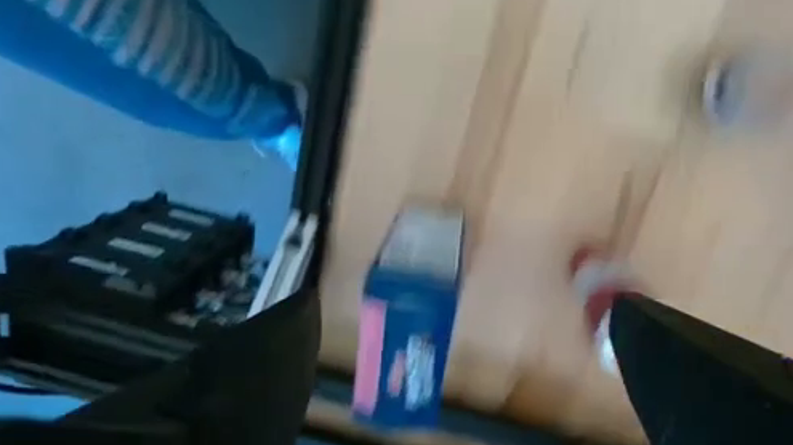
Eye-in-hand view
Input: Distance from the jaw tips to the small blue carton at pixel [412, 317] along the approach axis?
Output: 9.5 centimeters
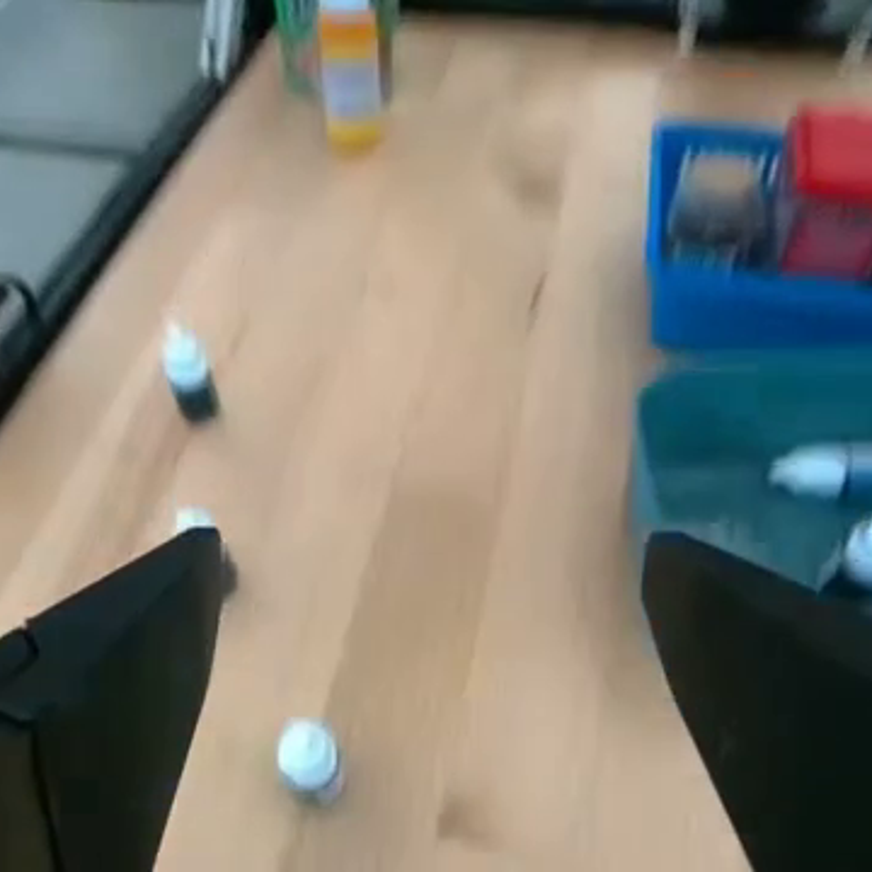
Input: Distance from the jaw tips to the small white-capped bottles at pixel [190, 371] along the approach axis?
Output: 23.1 centimeters
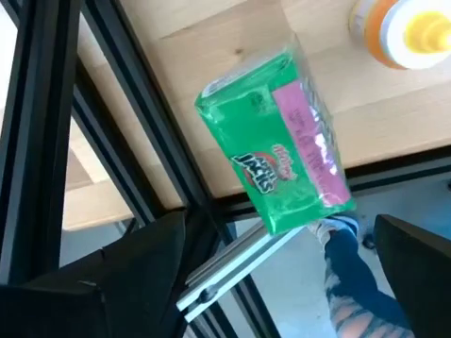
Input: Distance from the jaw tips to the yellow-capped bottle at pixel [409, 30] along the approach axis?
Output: 2.9 centimeters
